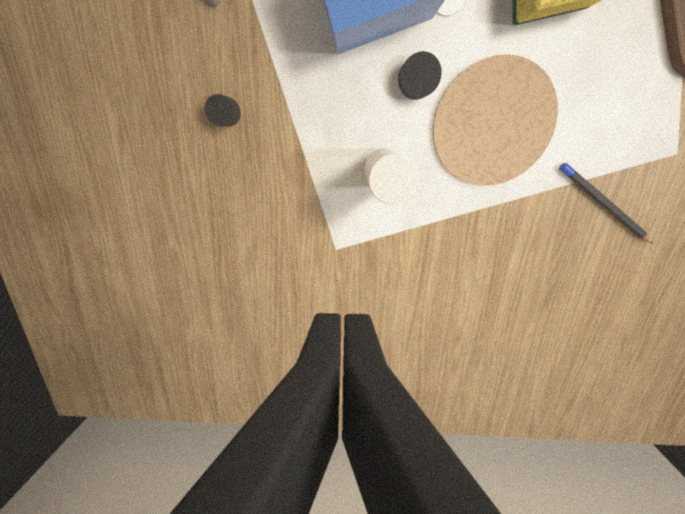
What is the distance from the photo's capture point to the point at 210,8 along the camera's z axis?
9.75 inches

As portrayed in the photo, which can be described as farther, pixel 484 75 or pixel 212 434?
pixel 212 434

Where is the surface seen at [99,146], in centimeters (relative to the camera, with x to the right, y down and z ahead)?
(-22.3, -10.2, 28.9)

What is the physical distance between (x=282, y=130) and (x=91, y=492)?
47.9 centimetres

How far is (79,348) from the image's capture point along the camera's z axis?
37.5cm

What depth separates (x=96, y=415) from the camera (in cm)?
41.4

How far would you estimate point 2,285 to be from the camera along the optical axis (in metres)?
1.165

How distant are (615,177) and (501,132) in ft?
0.379

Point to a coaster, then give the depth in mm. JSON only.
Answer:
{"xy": [495, 120], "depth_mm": 266}

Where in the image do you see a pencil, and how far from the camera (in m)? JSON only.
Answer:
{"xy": [603, 201], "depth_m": 0.284}

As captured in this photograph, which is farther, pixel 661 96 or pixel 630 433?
pixel 630 433

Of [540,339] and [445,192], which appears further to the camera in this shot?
[540,339]

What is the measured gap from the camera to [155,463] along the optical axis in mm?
416

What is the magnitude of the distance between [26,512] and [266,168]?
47.7 centimetres

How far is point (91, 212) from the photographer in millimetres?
312

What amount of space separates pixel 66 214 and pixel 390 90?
0.334 m

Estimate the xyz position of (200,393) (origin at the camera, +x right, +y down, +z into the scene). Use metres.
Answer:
(-0.178, 0.171, 0.394)

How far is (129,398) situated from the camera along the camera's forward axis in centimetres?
40.1

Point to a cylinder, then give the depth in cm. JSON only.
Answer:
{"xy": [391, 176], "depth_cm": 20.9}

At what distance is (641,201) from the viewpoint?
290 mm

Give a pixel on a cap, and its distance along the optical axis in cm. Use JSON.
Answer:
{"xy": [420, 75], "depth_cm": 24.5}
